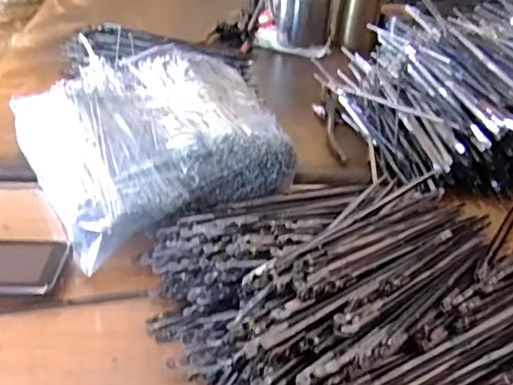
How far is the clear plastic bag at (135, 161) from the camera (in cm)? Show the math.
Opposite edges: (43, 193), (257, 95)
Physical span: about 23.1 cm
Span in the image = sqrt((257 - 43)^2 + (193 - 95)^2) = 235 px
Focal length: about 520 px
Distance = focal length * physical span / span in the image = 520 * 23.1 / 235 = 51.1 cm
